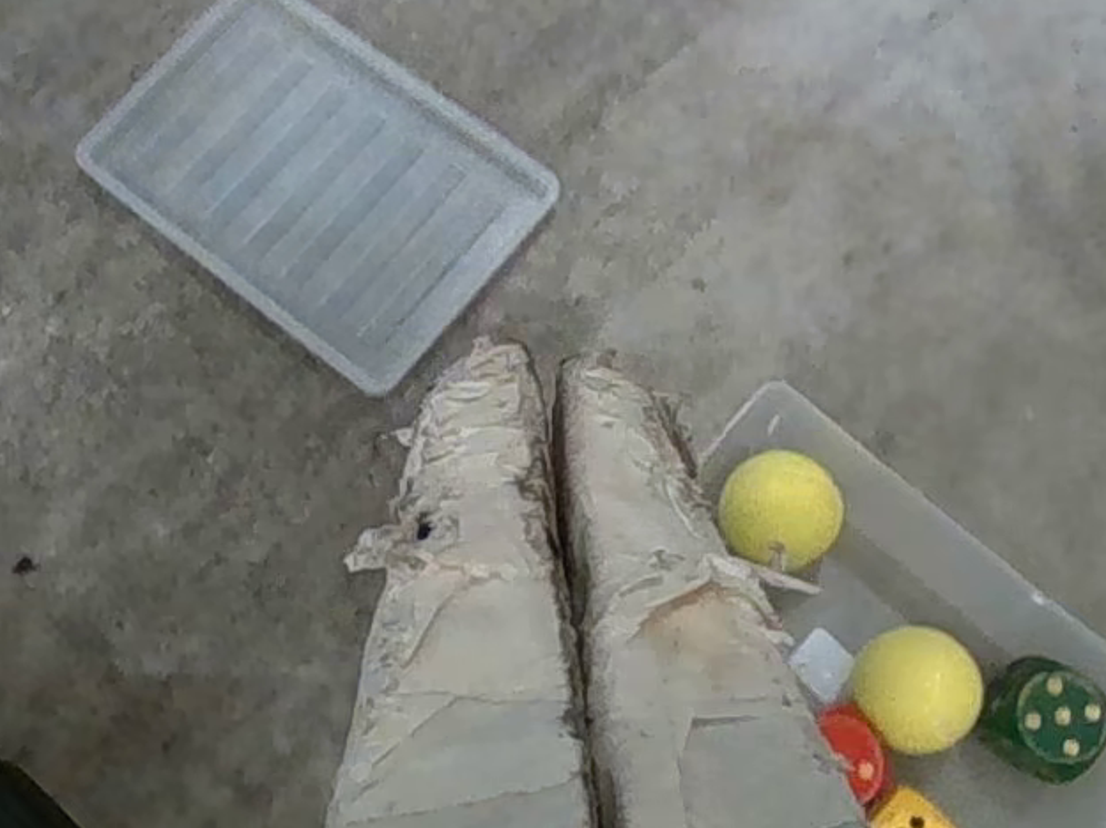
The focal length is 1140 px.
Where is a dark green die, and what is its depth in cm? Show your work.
Pixel: (1044, 724)
Opposite edges: (1021, 768), (1070, 670)
Span in pixels = √((1070 − 1021)² + (768 − 670)²) = 110 px
Actual span ≈ 5.5 cm
Distance from the camera = focal length × actual span / span in pixels = 1140 × 5.5 / 110 = 57.0 cm
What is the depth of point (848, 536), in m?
0.634
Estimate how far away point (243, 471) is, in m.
0.672
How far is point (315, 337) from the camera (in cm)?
68.9
